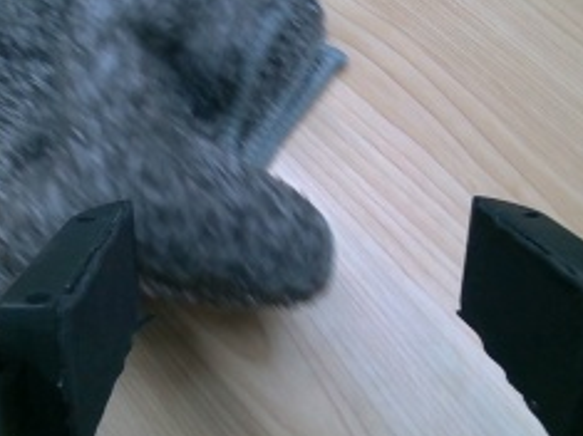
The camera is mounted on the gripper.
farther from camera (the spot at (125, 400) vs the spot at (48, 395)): spot at (125, 400)
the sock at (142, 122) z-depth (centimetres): 13.7
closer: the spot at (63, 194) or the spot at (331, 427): spot at (63, 194)
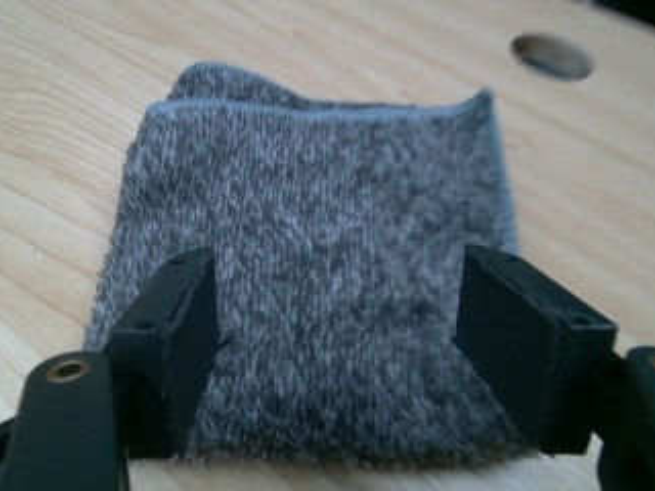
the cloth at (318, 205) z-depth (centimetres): 17.8
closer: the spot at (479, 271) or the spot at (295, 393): spot at (479, 271)
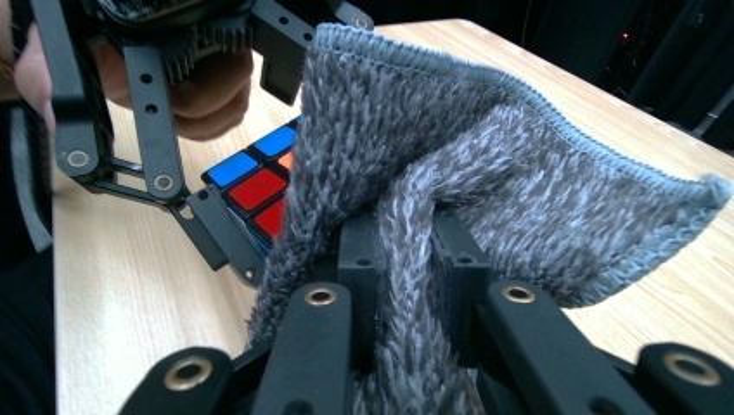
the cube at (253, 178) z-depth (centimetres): 12.3
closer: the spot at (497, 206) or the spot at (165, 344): spot at (497, 206)
